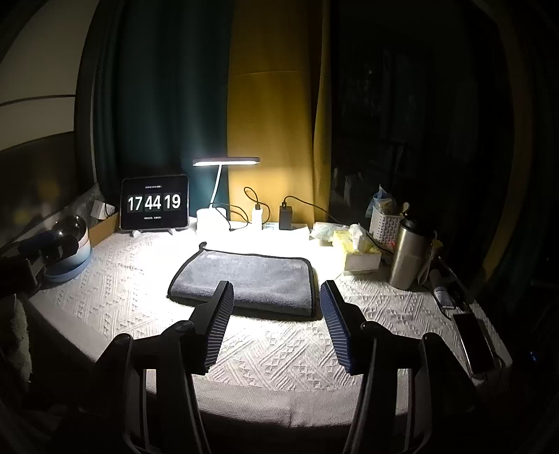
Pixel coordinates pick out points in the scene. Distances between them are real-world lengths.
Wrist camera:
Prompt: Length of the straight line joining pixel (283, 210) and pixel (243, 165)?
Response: Around 0.187 meters

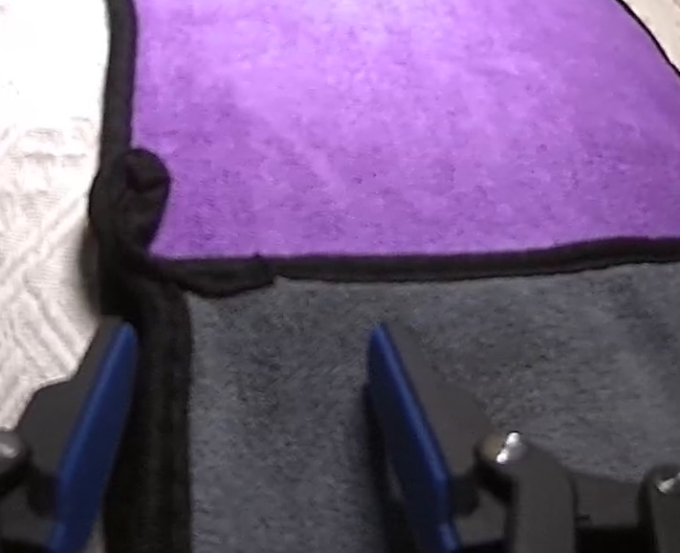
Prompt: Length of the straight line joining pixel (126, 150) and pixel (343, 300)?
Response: Around 0.072 meters

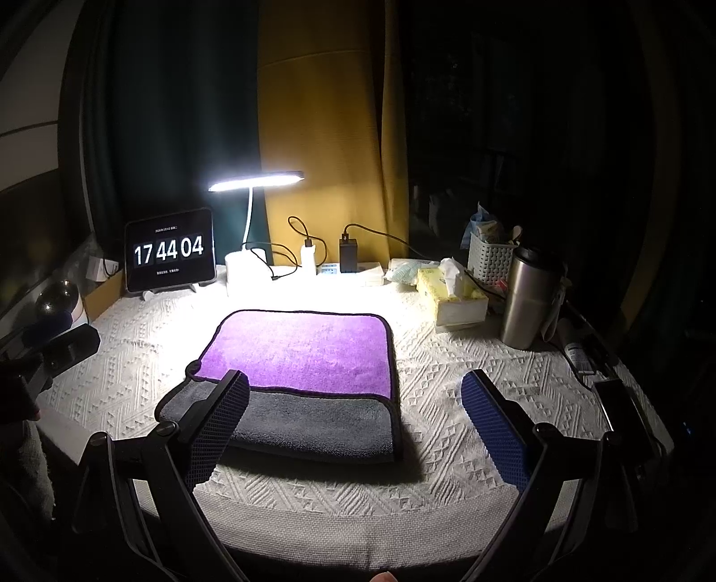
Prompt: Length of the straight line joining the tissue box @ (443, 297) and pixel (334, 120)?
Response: Around 0.387 meters

